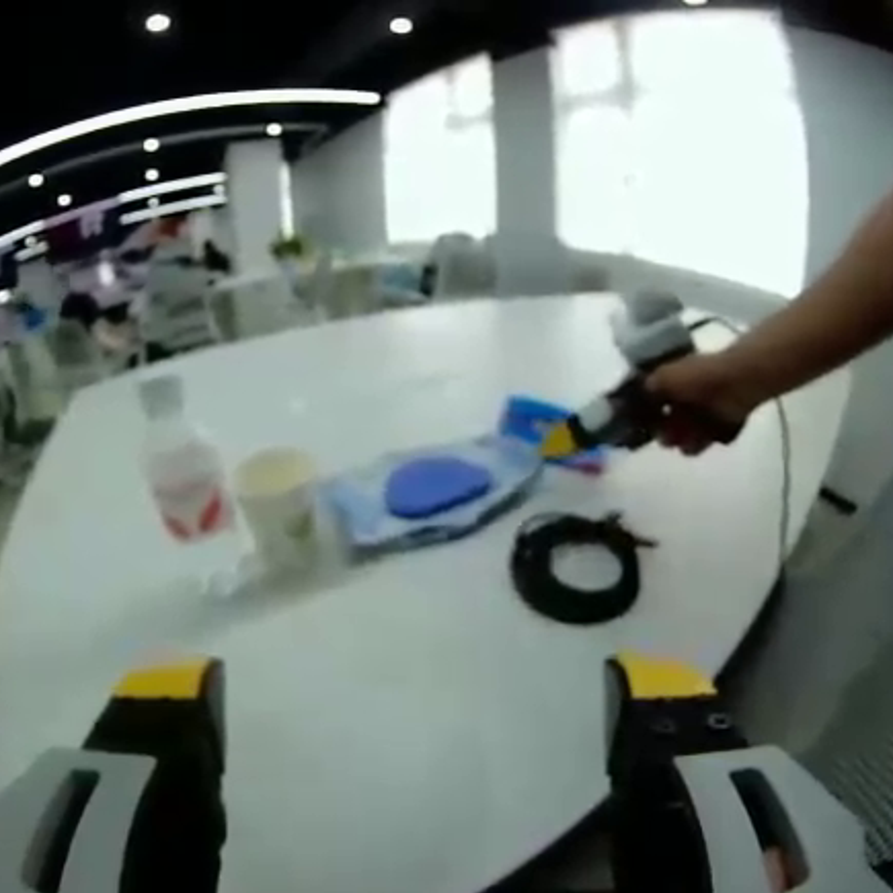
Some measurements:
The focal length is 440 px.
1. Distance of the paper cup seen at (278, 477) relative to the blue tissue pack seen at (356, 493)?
0.105 m
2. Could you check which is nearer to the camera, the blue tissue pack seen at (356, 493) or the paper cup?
the paper cup
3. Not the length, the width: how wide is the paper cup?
0.056 m
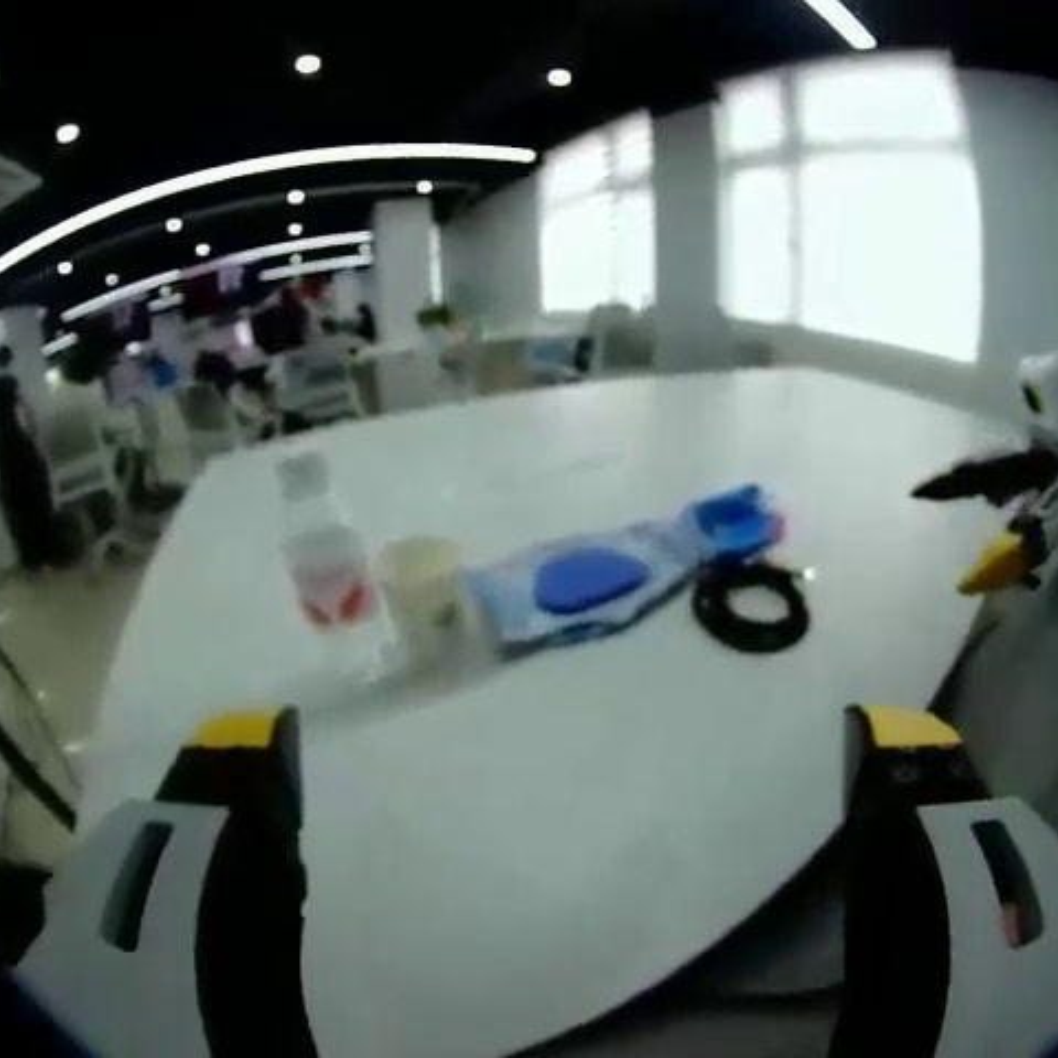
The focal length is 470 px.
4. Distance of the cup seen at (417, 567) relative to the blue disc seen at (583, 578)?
0.156 m
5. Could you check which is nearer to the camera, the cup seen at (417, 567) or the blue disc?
the cup
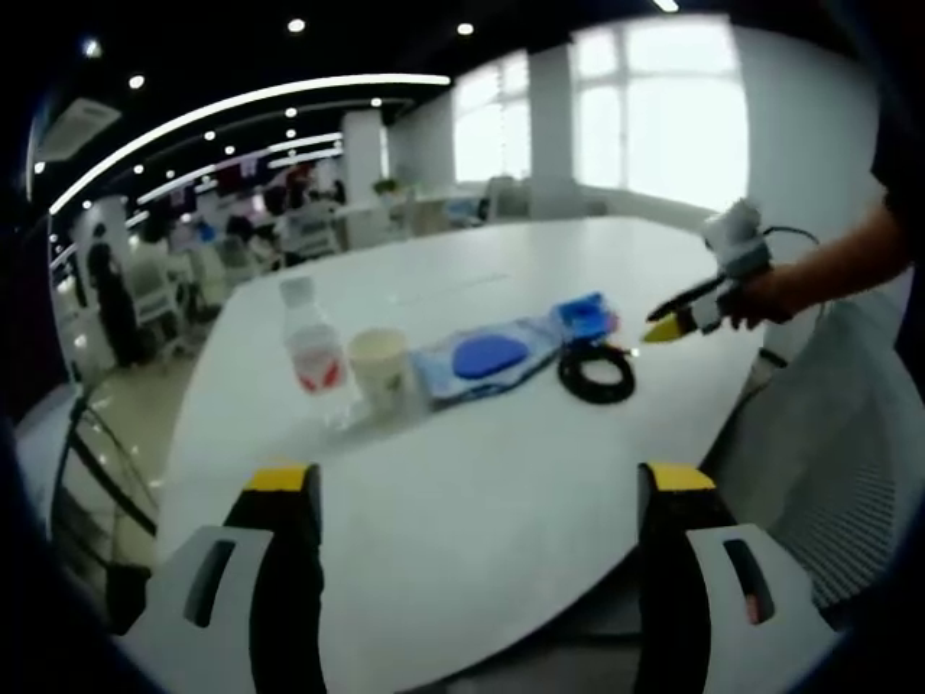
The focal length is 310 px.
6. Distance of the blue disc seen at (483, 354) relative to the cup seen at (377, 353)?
0.155 m
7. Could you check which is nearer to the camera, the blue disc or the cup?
the cup
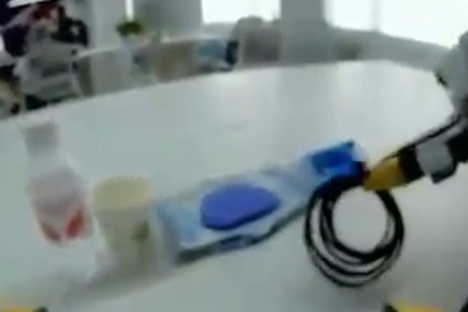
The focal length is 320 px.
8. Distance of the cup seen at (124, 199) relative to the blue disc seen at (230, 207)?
0.149 m
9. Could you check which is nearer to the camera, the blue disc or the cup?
the cup
